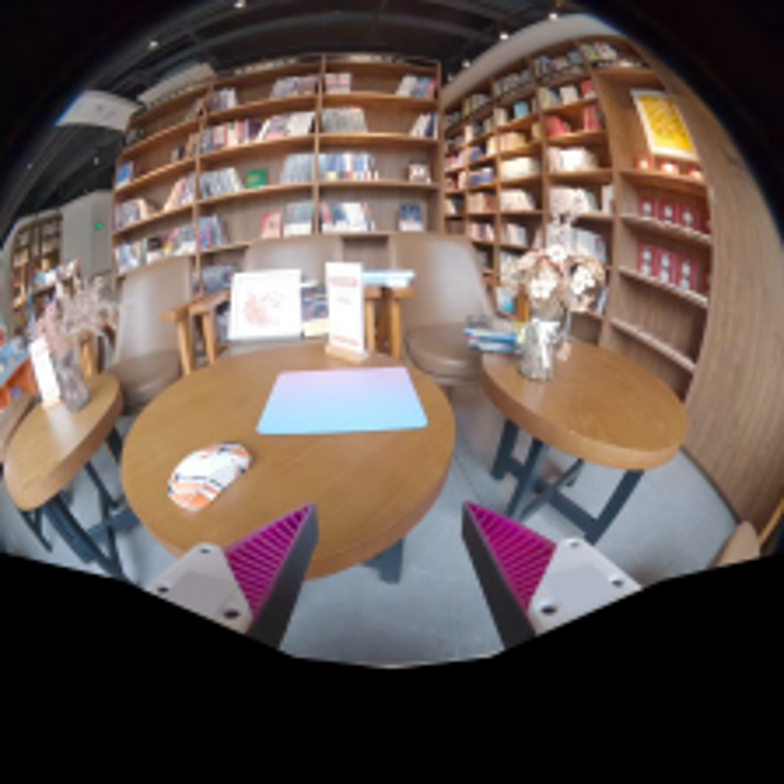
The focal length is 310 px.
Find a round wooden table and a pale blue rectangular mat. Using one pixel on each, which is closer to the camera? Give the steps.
Round wooden table: at (351, 474), depth ≈ 36.9 cm
Pale blue rectangular mat: at (344, 400), depth ≈ 51.7 cm
Comparison: 36.9 < 51.7
Closer: round wooden table
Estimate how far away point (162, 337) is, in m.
1.022
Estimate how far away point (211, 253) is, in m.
1.815
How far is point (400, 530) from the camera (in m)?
0.317
